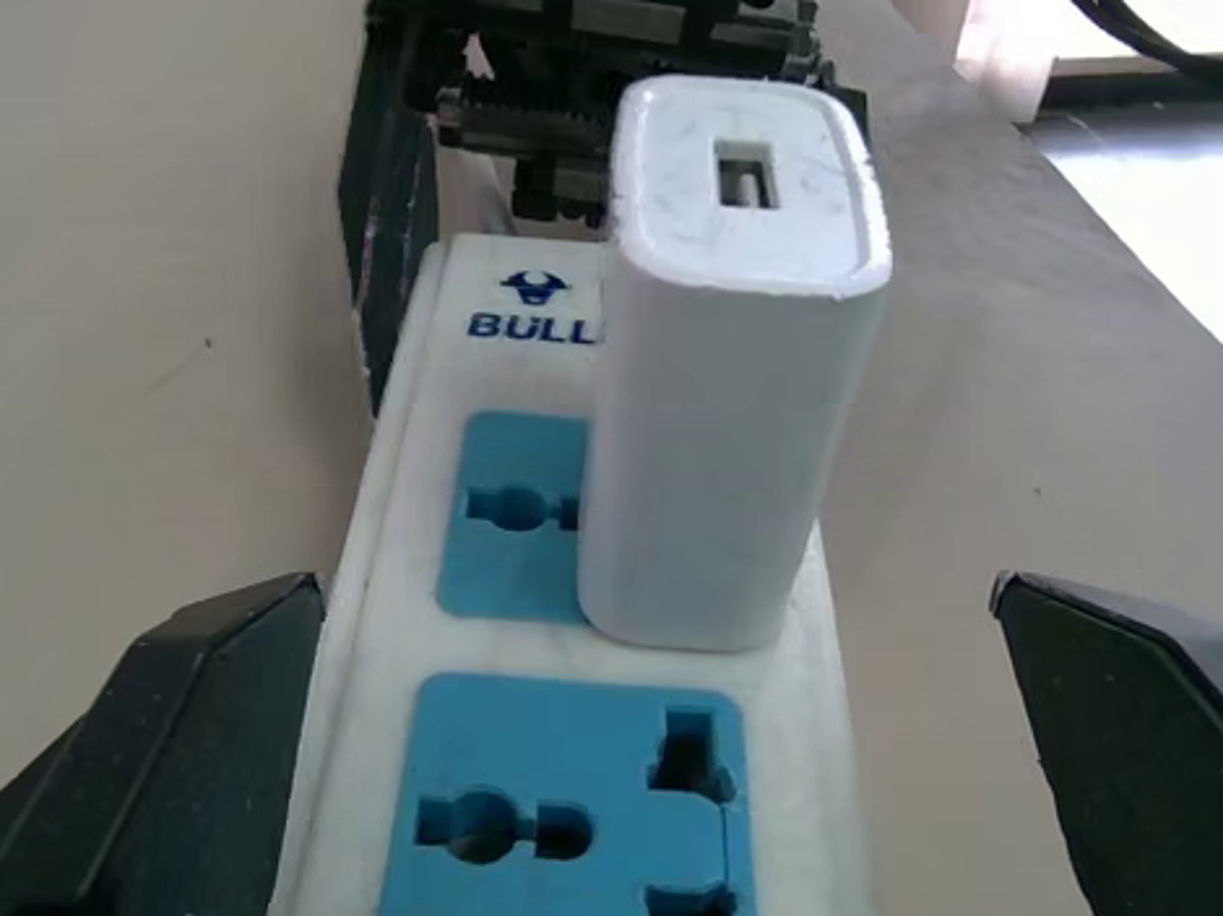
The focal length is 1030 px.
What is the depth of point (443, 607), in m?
0.12
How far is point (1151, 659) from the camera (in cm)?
7.6
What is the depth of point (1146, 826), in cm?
7.7
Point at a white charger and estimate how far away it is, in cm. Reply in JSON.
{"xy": [729, 373], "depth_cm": 9.4}
